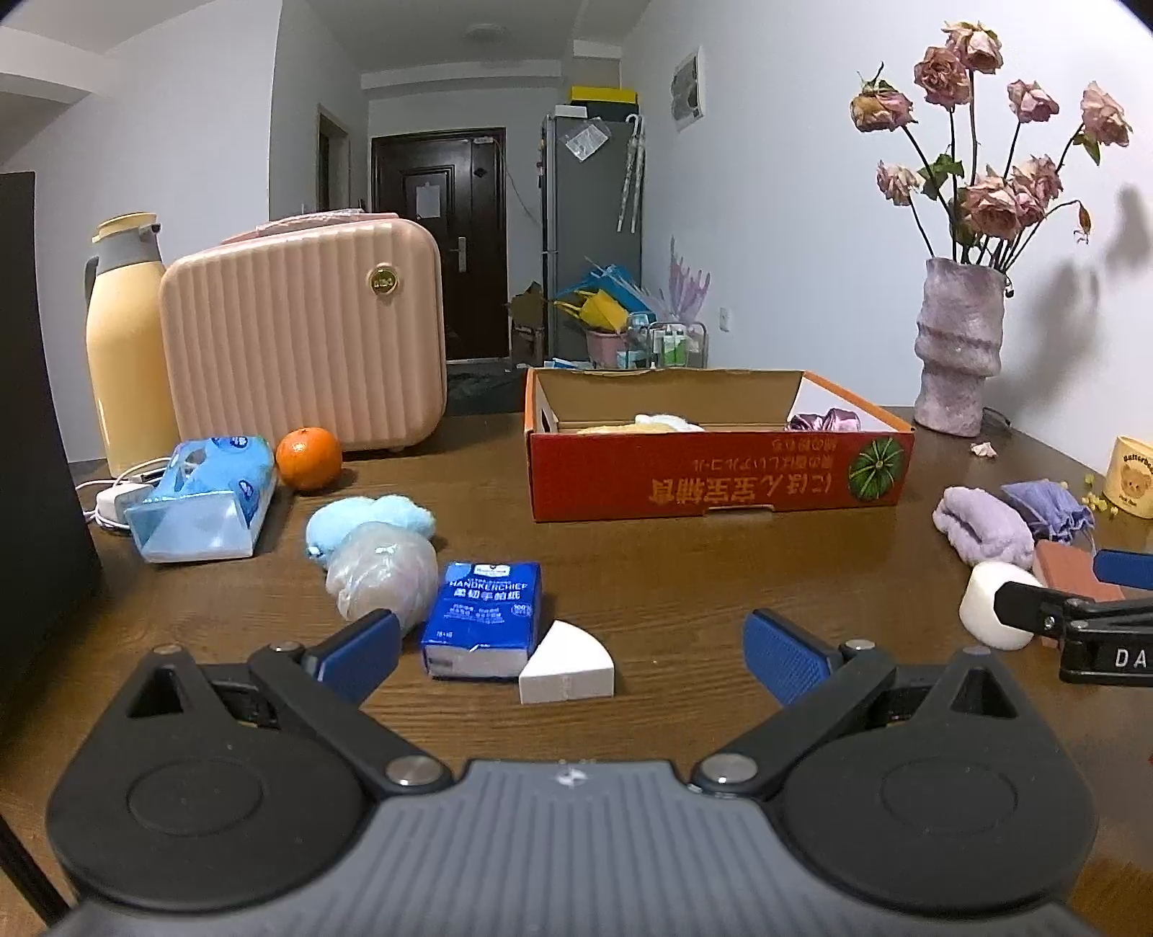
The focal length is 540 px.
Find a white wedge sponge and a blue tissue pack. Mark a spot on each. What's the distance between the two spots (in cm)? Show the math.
White wedge sponge: at (570, 665), depth: about 23.4 cm
Blue tissue pack: at (482, 629), depth: about 24.8 cm
Gap across the image: about 4.4 cm
Depth gap = 24.8 - 23.4 = 1.4 cm
Total distance = sqrt(gap across the image^2 + depth gap^2) = sqrt(4.4^2 + 1.4^2) = 4.6 cm
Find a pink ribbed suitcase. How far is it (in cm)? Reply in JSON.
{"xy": [314, 320], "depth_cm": 45.1}
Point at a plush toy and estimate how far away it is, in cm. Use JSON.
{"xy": [338, 518], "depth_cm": 32.9}
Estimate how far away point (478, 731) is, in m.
0.22
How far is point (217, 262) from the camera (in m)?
0.41
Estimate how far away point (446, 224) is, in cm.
423.1
